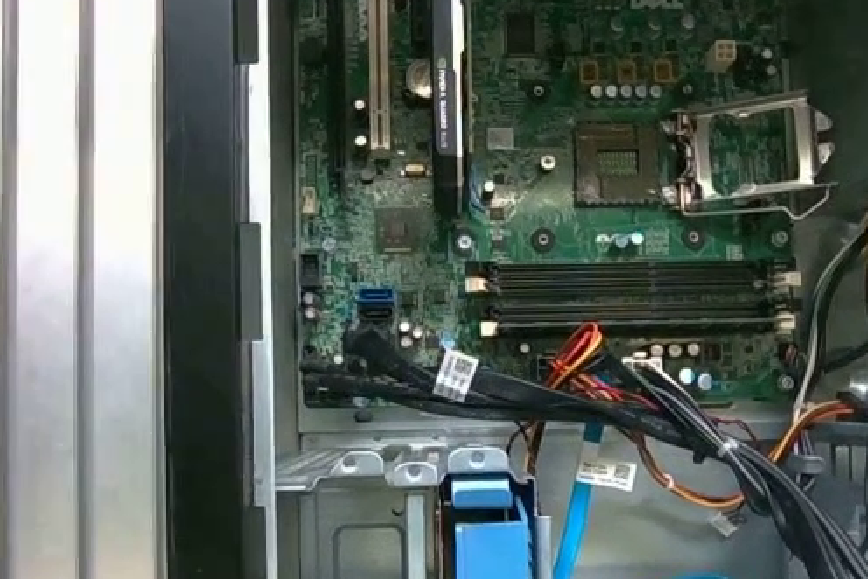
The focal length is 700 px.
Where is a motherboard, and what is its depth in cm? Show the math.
Pixel: (503, 91)
Edges: (298, 173), (793, 173)
Size in the image = 793 − 298 = 495 px
Real size ≈ 23.7 cm
Distance = focal length × real size / size in the image = 700 × 23.7 / 495 = 33.5 cm
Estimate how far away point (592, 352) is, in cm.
27.4
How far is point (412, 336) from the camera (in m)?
0.334
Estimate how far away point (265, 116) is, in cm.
18.9
